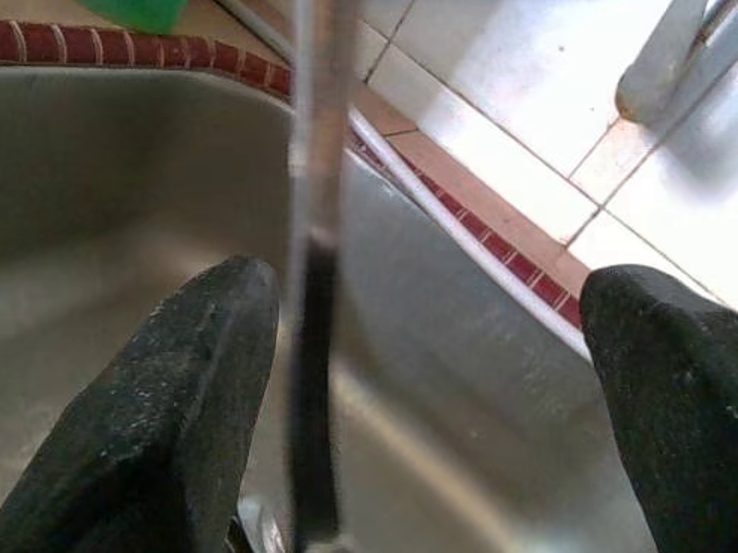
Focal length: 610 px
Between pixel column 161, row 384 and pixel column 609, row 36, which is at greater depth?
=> Pixel column 609, row 36
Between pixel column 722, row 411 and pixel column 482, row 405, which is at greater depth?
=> Pixel column 482, row 405
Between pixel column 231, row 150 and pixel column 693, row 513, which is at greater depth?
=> Pixel column 231, row 150
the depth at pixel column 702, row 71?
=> Approx. 334 millimeters
